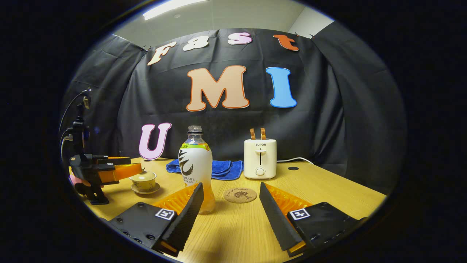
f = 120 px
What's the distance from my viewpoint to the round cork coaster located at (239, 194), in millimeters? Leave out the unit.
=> 285
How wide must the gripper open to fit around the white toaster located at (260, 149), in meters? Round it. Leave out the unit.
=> 0.12
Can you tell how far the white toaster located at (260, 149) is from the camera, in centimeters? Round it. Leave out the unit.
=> 38
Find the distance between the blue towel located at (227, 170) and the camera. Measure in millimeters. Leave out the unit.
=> 498
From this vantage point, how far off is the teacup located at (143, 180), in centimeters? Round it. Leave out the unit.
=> 21
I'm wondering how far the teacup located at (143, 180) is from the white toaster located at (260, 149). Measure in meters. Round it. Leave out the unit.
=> 0.37
